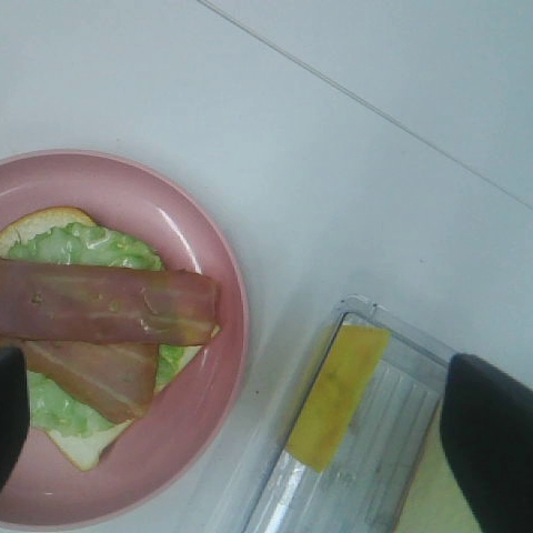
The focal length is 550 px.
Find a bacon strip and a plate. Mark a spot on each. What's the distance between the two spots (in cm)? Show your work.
Bacon strip: at (37, 300), depth ≈ 30.4 cm
Plate: at (47, 494), depth ≈ 30.7 cm
Gap across the image ≈ 10.7 cm
Depth gap = 30.7 - 30.4 = 0.3 cm
Distance = sqrt(gap across the image^2 + depth gap^2) = sqrt(10.7^2 + 0.3^2) = 10.7 cm
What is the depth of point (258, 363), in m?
0.359
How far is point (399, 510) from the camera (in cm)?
36.1
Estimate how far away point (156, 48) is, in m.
0.386
